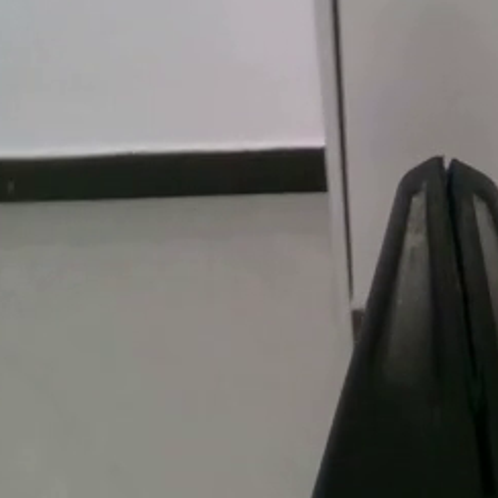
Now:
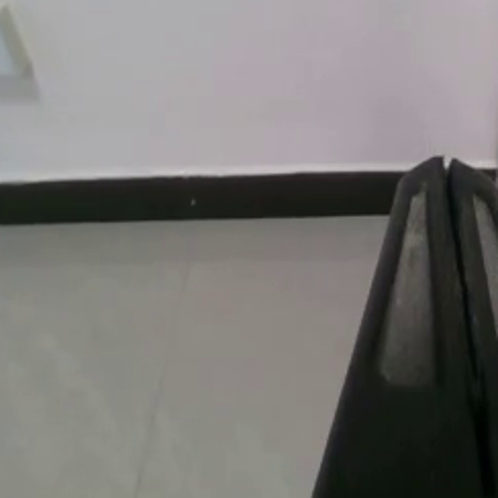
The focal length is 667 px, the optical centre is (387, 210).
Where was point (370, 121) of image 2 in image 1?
[180, 97]
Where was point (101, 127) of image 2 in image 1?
out of view
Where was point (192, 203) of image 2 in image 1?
[0, 186]
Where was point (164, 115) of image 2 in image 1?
out of view
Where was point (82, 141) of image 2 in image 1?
out of view
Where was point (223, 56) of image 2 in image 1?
out of view
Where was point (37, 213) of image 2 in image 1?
out of view
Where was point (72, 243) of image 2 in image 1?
out of view
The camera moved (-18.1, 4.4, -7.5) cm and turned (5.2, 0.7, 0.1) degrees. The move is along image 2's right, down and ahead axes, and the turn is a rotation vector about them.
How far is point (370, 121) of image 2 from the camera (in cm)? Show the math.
Same point in image 1: (180, 97)
Lens distortion: small
Corrected for the turn = (180, 97) rotated by (-5.2, -0.7, -0.1) degrees = (173, 159)
Disparity in x = 173 − 370 = -197 px
Pixels from centre = 173 − 387 = -214 px
Depth = (focal length × move right − pixels from centre × move ahead) / disparity = (667 × (-18.1) − (-214) × (-7.5)) / (-197) = (-12072.7 − 1605) / (-197) = -13677.7 / (-197) = 69.4 cm
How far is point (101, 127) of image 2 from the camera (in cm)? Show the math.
Same point in image 1: out of view, so can't triangulate
Depth ≈ 67.8 cm
